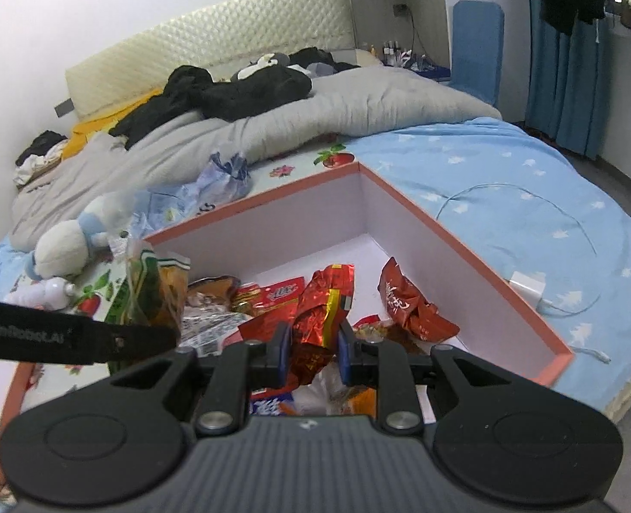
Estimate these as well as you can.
**Question:** How far is it from the spot at (275,54) over to the spot at (383,462)? Answer in centimetres.
**Answer:** Approximately 166.9 centimeters

**Question:** How far into the scene is the spot at (552,282), counting from the camera? Answer in centimetres.
**Answer:** Approximately 33.0 centimeters

**Question:** distance camera the spot at (293,239)
Answer in centimetres.
**Answer:** Approximately 43.6 centimeters

**Question:** How much distance separates the camera from the spot at (539,306)? Answer in centimetres.
**Answer:** Approximately 30.9 centimeters

**Question:** Please identify which of the spot at (201,188) and the spot at (275,54) is nearest the camera.
**Answer:** The spot at (201,188)

**Question:** Compared with the spot at (383,462), is the spot at (110,235) closer to the camera? (Y/N)
**Answer:** N

**Question:** Not the pixel distance, the real one: how far is the spot at (110,235) from the spot at (201,188)? Answer in centimetres.
**Answer:** Approximately 21.7 centimeters

**Question:** The spot at (552,282) from the spot at (293,239), distance? Answer in centimetres.
**Answer:** Approximately 35.8 centimeters

